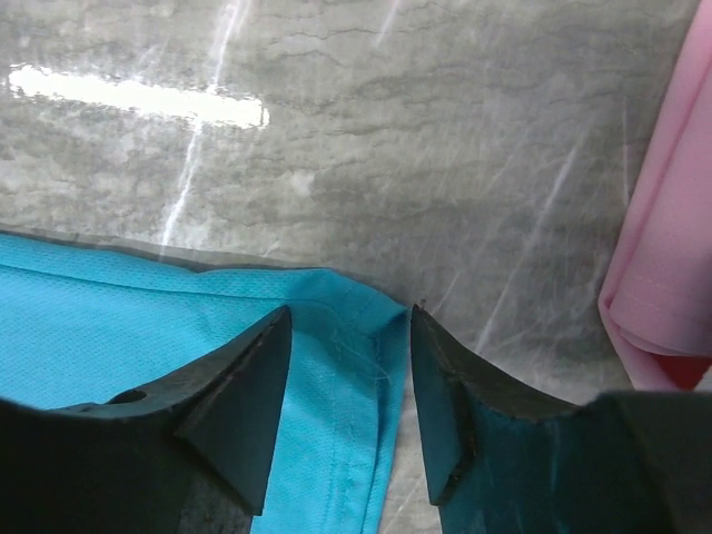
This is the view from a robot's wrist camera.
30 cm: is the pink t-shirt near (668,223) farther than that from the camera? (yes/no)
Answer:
No.
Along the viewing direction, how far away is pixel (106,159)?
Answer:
13.9 cm.
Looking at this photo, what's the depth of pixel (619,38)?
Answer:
12.5 cm.
